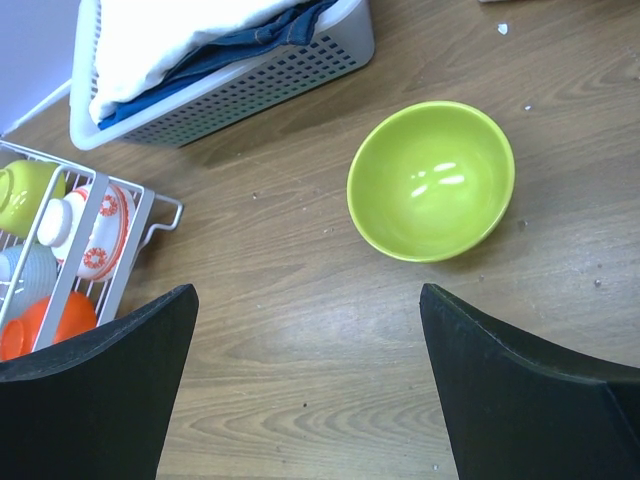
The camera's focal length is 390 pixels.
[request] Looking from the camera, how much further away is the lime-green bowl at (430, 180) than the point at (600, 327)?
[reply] 5.1 centimeters.
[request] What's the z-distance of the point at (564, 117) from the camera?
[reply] 27.9 centimeters.
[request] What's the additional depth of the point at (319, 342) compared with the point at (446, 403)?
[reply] 22.1 centimeters.
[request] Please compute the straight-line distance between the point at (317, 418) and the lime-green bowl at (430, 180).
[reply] 21.5 centimeters.
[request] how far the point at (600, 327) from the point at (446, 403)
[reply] 18.8 centimeters.
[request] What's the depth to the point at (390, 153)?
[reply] 29.6 centimeters.
